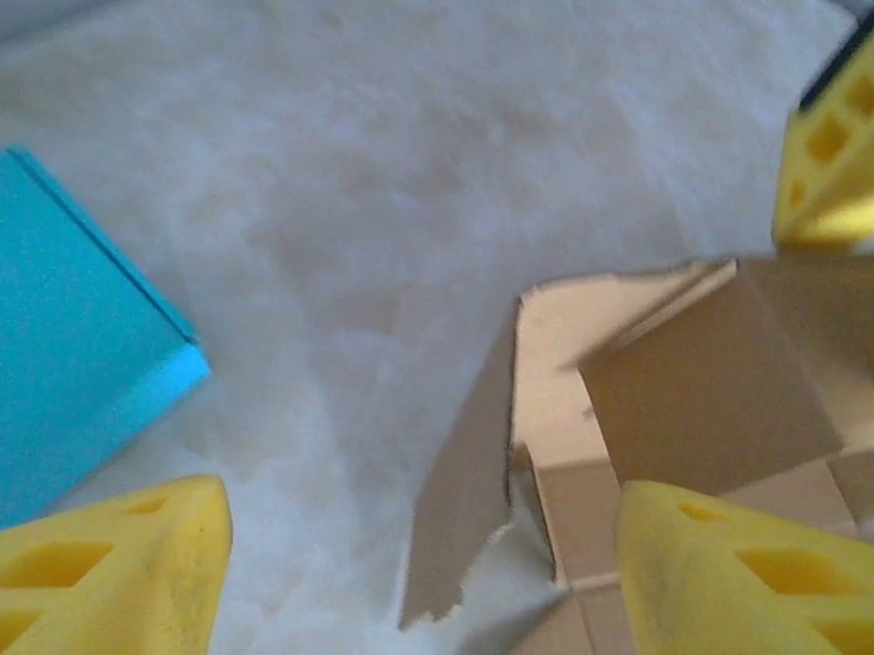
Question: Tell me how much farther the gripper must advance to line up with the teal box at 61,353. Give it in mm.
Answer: About 121 millimetres.

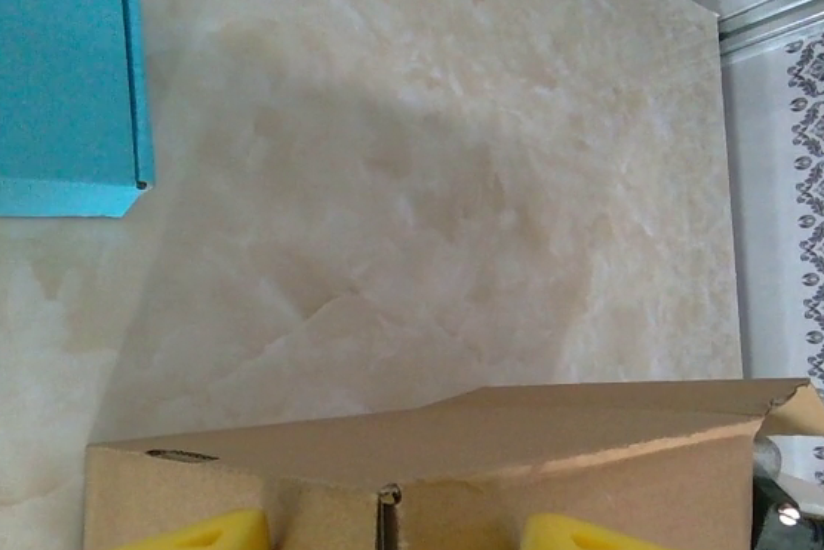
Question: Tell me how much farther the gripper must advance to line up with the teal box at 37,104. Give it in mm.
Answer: About 99 millimetres.

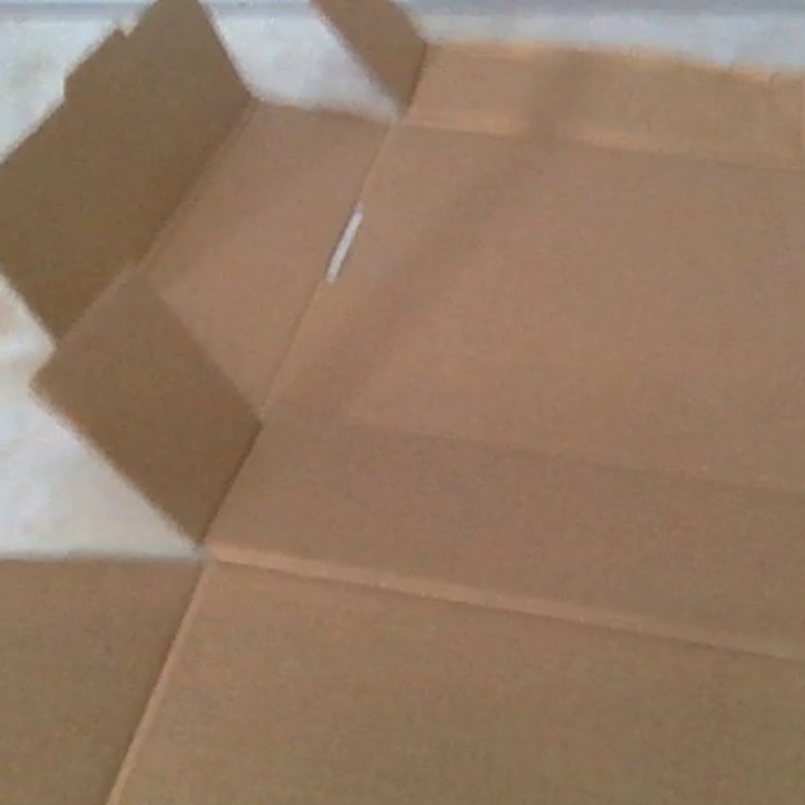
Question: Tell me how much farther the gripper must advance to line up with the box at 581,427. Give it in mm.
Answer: About 148 millimetres.

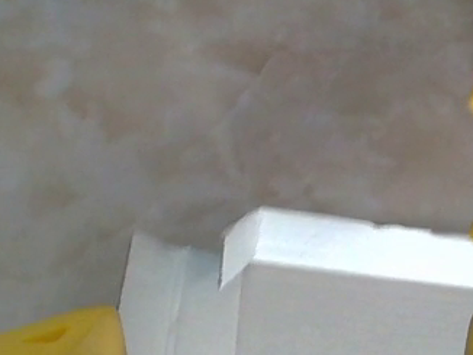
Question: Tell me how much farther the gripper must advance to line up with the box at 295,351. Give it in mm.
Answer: About 109 millimetres.

